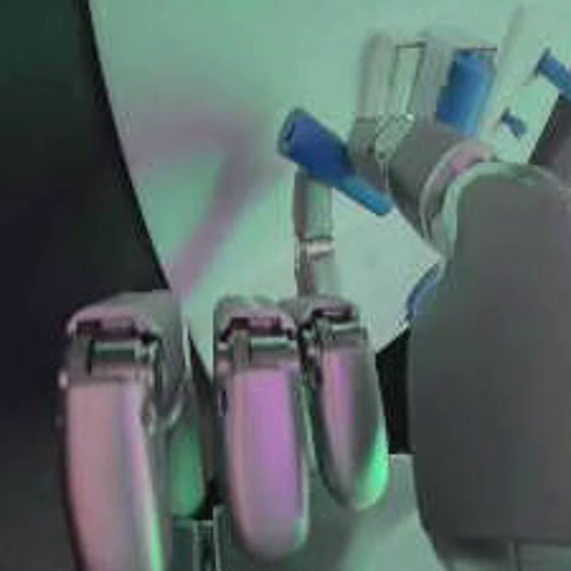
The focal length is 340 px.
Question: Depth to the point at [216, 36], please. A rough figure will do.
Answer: About 0.11 m.

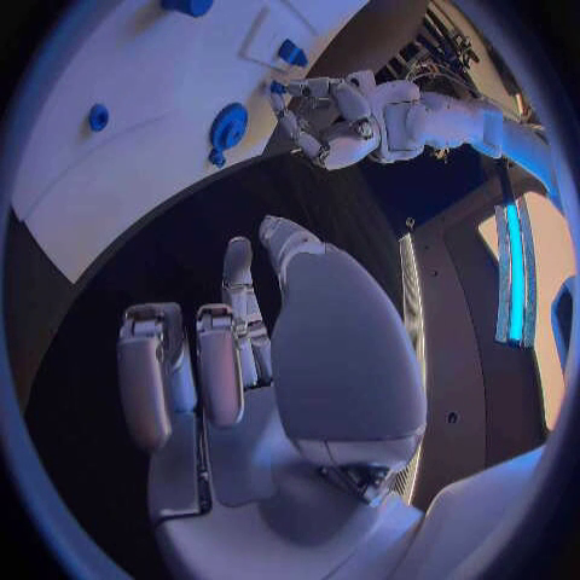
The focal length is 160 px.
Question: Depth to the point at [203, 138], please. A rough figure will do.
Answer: About 0.16 m.

